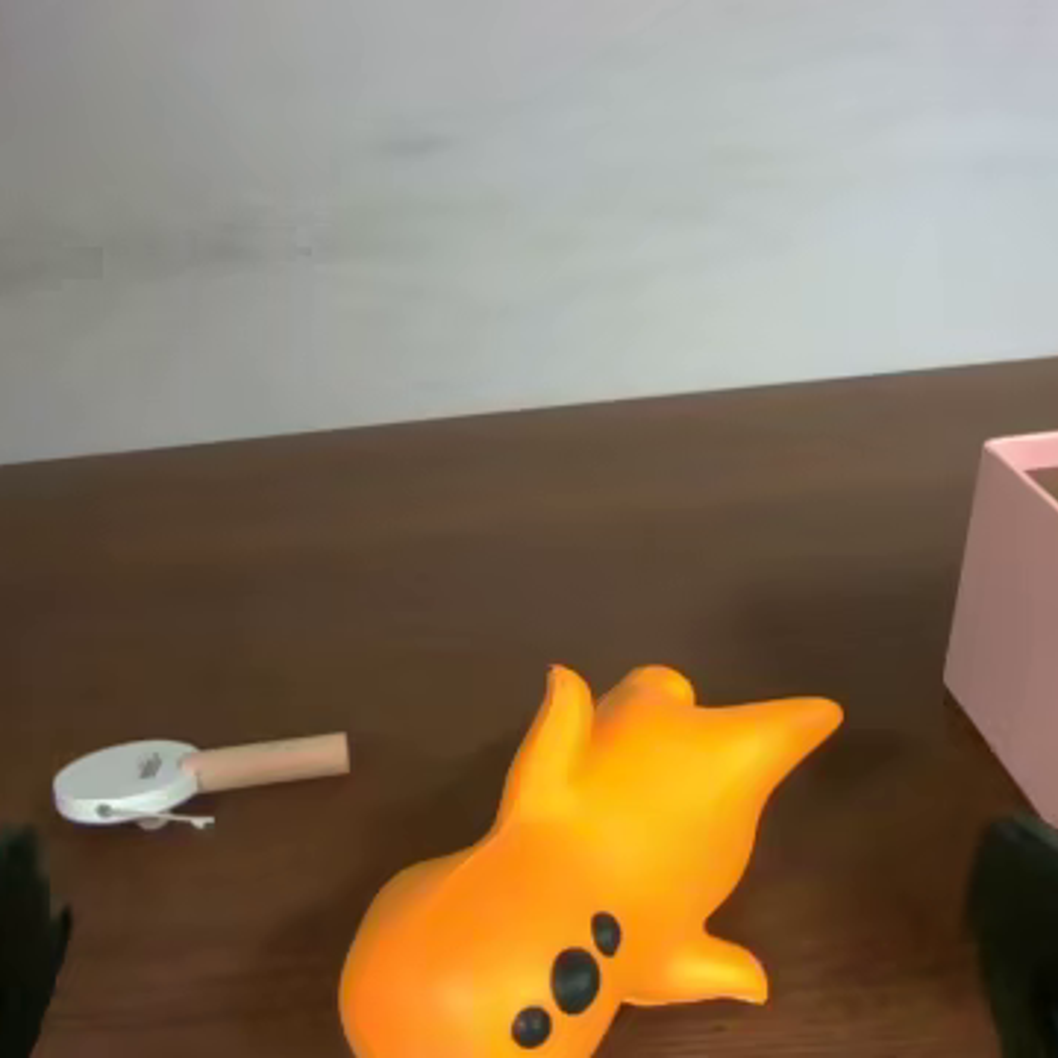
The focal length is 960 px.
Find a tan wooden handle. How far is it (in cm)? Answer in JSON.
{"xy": [295, 759], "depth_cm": 34.1}
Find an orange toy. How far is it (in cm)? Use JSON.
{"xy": [530, 930], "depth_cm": 21.4}
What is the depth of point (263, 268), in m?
0.570
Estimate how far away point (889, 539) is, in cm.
44.9
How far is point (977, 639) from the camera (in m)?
0.332
